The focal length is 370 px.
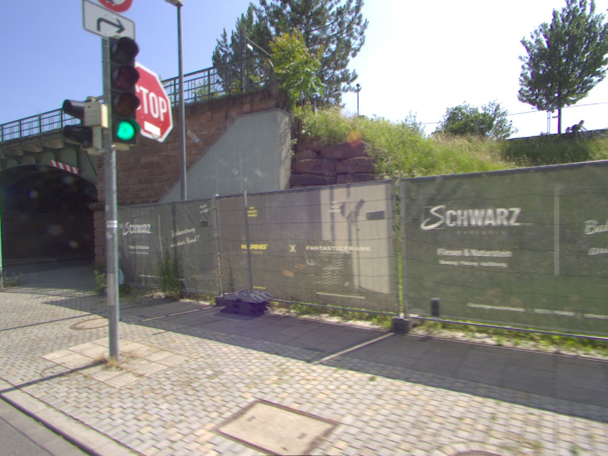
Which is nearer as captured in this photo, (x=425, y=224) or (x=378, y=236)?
(x=425, y=224)

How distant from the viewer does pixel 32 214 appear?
89.5 ft

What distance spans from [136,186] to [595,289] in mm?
14352

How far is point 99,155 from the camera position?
439 cm

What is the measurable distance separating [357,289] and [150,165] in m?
11.3

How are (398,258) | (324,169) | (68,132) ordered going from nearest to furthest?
1. (68,132)
2. (398,258)
3. (324,169)

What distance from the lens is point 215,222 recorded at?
22.8 ft

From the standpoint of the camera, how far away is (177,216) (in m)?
7.65

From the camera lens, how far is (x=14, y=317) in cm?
667

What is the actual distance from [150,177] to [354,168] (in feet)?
26.1

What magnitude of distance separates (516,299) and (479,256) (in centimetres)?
59

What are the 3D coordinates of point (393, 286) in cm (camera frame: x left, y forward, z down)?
(-121, 508, 76)

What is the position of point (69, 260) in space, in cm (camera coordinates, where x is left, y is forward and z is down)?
(1271, 2002, 172)

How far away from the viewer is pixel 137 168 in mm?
14425

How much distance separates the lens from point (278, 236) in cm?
611

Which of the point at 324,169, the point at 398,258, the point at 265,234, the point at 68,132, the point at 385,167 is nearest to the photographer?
the point at 68,132

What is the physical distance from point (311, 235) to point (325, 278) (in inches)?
26.3

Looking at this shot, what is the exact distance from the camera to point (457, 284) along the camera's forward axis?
15.0 feet

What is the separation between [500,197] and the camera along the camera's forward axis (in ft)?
14.1

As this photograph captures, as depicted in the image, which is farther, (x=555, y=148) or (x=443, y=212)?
(x=555, y=148)

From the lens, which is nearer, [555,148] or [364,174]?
[364,174]

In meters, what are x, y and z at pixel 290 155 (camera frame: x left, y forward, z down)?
(0.43, 11.66, -2.17)

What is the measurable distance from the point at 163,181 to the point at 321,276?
10.1 metres
